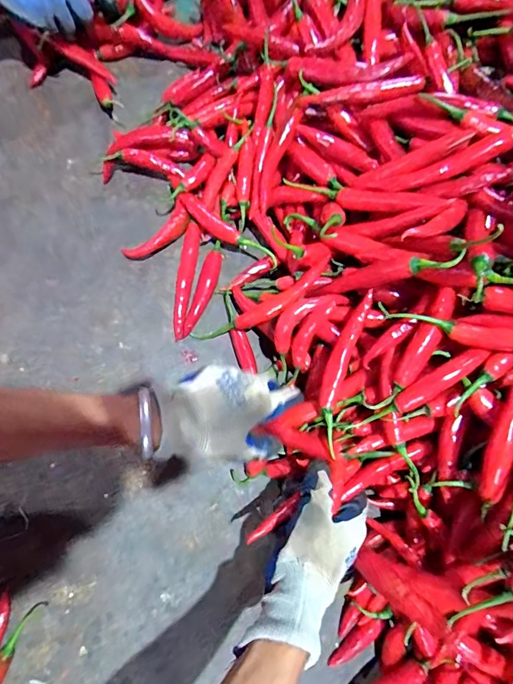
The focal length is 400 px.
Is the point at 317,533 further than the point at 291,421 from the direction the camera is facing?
No

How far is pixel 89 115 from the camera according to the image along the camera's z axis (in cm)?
50.3

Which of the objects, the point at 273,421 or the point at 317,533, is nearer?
the point at 317,533

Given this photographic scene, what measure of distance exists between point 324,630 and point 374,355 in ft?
0.935

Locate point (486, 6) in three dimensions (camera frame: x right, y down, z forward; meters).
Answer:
(0.228, -0.333, 0.415)

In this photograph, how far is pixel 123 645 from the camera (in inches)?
15.12

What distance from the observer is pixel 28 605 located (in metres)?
0.383

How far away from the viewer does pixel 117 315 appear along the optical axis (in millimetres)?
455

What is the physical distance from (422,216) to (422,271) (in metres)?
0.056

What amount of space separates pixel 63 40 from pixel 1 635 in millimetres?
649

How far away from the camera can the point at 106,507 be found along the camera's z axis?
41.1 cm

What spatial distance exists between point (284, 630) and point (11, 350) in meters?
0.384

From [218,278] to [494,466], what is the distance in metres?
0.324

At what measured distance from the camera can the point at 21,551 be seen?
39.4 centimetres

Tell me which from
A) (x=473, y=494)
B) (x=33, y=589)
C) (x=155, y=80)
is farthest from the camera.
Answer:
(x=155, y=80)

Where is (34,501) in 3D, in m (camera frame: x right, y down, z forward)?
(-0.230, 0.166, 0.406)

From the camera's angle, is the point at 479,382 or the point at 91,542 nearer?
the point at 479,382

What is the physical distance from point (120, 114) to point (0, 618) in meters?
0.572

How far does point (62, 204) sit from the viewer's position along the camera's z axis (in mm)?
477

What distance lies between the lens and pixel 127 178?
486mm

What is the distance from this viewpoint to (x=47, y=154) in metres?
0.490

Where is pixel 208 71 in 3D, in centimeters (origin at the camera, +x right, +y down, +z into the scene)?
(-5.6, -31.2, 47.1)

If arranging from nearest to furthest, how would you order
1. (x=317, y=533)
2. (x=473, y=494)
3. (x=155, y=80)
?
1. (x=317, y=533)
2. (x=473, y=494)
3. (x=155, y=80)
